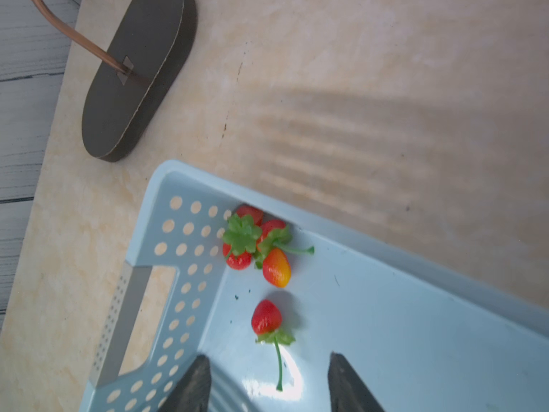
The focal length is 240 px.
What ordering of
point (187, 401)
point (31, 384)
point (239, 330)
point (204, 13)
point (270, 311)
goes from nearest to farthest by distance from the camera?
point (187, 401) → point (270, 311) → point (239, 330) → point (204, 13) → point (31, 384)

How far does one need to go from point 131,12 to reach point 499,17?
0.348 metres

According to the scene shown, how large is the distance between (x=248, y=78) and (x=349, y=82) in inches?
3.64

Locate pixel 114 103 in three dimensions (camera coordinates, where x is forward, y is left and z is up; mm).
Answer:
(288, 190, 113)

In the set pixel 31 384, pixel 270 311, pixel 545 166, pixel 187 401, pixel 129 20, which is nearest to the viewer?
pixel 187 401

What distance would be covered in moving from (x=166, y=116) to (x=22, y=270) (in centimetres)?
41.8

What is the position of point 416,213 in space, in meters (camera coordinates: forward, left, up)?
(0.146, -0.085, -0.005)

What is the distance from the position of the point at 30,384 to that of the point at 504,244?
607mm

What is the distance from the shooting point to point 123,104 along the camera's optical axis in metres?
0.279

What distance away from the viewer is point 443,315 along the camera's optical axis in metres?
0.131

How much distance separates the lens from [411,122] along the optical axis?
0.505 feet

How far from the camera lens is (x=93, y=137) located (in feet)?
1.000

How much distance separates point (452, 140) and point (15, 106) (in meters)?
0.610

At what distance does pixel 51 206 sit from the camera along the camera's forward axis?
1.280 feet

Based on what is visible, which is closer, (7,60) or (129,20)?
(129,20)

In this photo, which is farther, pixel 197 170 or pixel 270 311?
pixel 270 311

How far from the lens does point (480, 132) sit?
13.7 centimetres

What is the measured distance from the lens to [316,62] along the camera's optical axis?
19.1cm

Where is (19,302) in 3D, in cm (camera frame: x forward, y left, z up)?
(41.4, 45.3, -16.0)

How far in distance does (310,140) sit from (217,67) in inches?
5.06

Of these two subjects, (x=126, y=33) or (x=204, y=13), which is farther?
(x=126, y=33)

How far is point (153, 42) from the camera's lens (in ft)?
0.862

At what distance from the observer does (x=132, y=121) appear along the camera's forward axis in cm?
26.7
